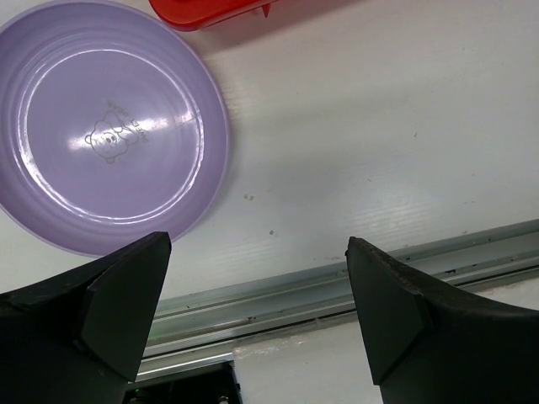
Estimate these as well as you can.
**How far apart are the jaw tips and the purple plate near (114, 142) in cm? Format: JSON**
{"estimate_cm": 19.4}

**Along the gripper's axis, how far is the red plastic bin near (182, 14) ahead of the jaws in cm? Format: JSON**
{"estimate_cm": 12.9}

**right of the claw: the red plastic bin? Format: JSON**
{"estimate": false}

